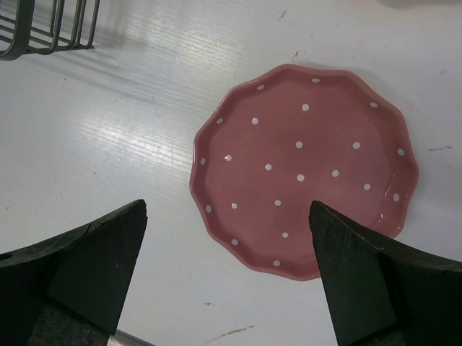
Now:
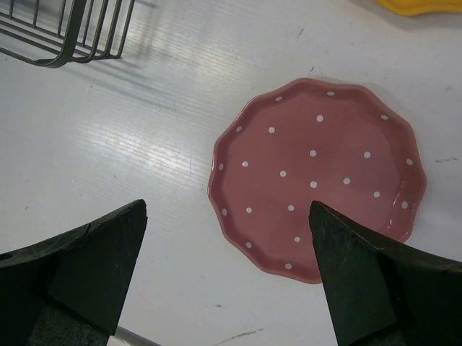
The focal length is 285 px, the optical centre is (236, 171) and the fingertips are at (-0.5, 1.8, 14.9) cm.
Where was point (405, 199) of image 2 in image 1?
[396, 192]
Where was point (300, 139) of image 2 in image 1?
[285, 130]
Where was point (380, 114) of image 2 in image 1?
[369, 101]
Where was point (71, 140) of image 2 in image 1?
[48, 138]
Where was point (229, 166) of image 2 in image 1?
[211, 161]
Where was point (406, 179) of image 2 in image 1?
[398, 170]
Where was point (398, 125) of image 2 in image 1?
[388, 113]
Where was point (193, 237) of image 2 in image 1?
[178, 235]
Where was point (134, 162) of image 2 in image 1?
[114, 158]
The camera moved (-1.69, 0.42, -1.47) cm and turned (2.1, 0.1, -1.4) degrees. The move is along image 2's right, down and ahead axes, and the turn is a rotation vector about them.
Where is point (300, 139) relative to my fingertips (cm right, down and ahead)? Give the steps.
Match in image 1: (285, 130)
Lens distortion: small
With the camera's turn undone = (285, 130) rotated by (-2.1, -0.1, 1.4) degrees = (285, 142)
Shift in x = 285 − 300 = -15 px
Pixels from centre = 285 − 236 = 49 px
Depth = (focal length × move right − pixels from centre × move ahead) ÷ shift = (285 × (-1.69) − 49 × (-1.47)) ÷ (-15) = (-481.65 − (-72.03)) ÷ (-15) = -409.62 ÷ (-15) = 27.3 cm
Right of the camera = (x − centre x) × depth ÷ focal length = (300 − 236) × 27.3 ÷ 285 = 6.1 cm
Down from the camera = (y − centre y) × depth ÷ focal length = (139 − 171) × 27.3 ÷ 285 = -3.1 cm
From the fingertips = (right, down, depth) − fingertips = (6.1, -3.1, 27.3) − (-0.5, 1.8, 14.9) = (6.6, -4.9, 12.4) cm
Between the fingers? no
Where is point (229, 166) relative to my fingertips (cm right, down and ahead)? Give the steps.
Match in image 1: (211, 161)
Lens distortion: small
With the camera's turn undone = (211, 161) rotated by (-2.1, -0.1, 1.4) degrees = (211, 171)
Shift in x = 211 − 229 = -18 px
Pixels from centre = 211 − 236 = -25 px
Depth = (focal length × move right − pixels from centre × move ahead) ÷ shift = (285 × (-1.69) − (-25) × (-1.47)) ÷ (-18) = (-481.65 − 36.75) ÷ (-18) = -518.4 ÷ (-18) = 28.8 cm
Right of the camera = (x − centre x) × depth ÷ focal length = (229 − 236) × 28.8 ÷ 285 = -0.7 cm
Down from the camera = (y − centre y) × depth ÷ focal length = (166 − 171) × 28.8 ÷ 285 = -0.5 cm
From the fingertips = (right, down, depth) − fingertips = (-0.7, -0.5, 28.8) − (-0.5, 1.8, 14.9) = (-0.2, -2.3, 13.9) cm
Between the fingers? no
